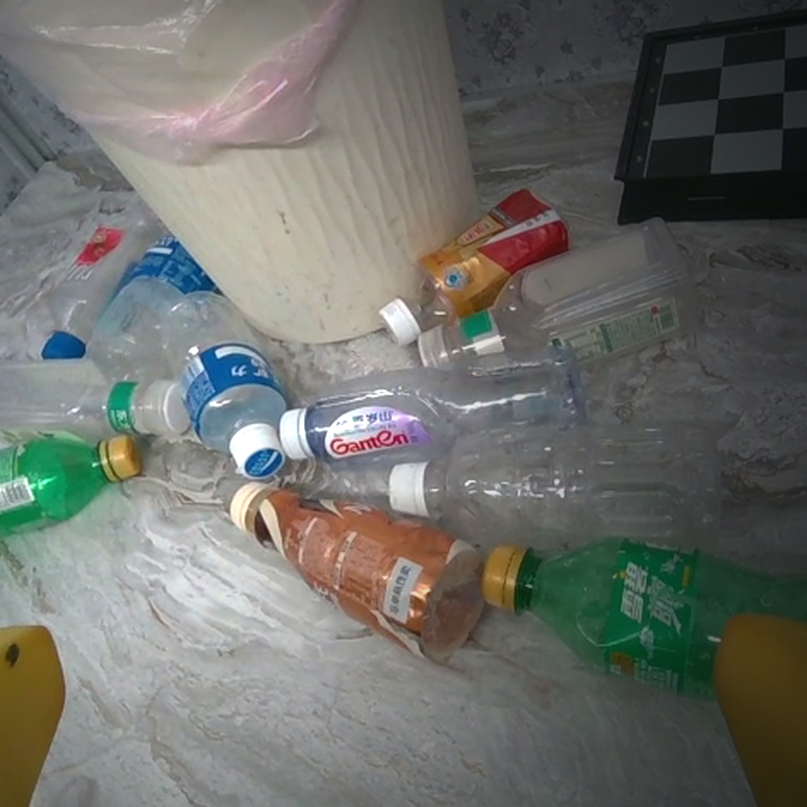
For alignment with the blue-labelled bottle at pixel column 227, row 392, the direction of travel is left.
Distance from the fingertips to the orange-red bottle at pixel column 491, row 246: 14.4 inches.
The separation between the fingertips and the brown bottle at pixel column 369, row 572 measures 9.0 inches.
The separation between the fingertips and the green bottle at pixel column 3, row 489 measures 17.3 inches.
